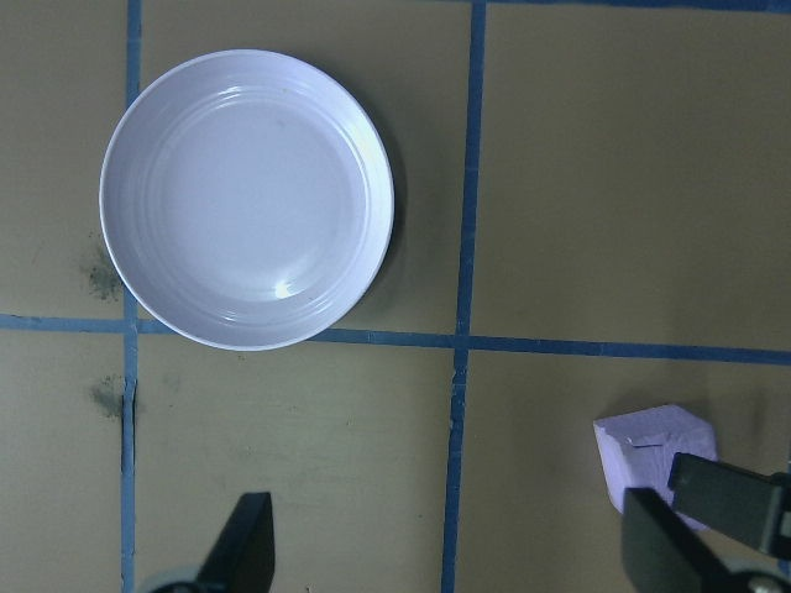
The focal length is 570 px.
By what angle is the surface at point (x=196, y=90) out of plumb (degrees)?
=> 51 deg
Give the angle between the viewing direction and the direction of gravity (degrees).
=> 5 deg
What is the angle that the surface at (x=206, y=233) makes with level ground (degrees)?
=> 2 deg
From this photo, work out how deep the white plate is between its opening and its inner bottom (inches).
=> 0.9 inches
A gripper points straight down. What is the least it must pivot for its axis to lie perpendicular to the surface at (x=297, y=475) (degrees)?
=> 0 deg
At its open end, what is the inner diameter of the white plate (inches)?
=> 7.5 inches
